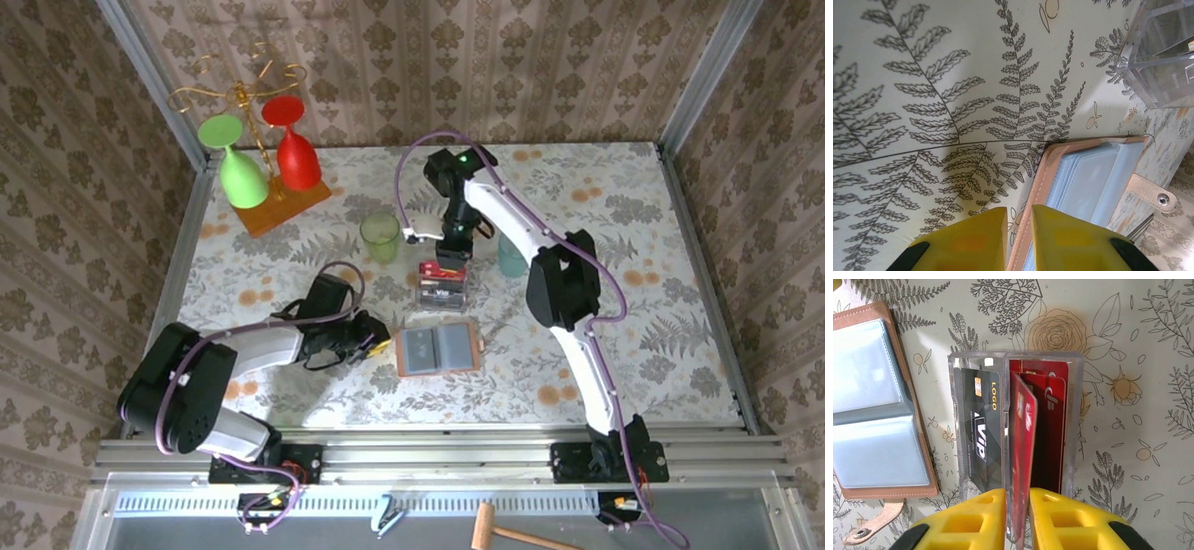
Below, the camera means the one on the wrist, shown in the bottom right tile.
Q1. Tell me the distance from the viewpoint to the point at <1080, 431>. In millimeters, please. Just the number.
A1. 157

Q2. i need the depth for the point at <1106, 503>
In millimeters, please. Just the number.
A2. 168

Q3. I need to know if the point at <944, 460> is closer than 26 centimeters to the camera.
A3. Yes.

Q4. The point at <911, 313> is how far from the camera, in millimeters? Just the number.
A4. 159

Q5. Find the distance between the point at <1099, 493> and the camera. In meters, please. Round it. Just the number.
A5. 0.17

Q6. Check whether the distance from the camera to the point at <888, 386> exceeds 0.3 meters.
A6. No.

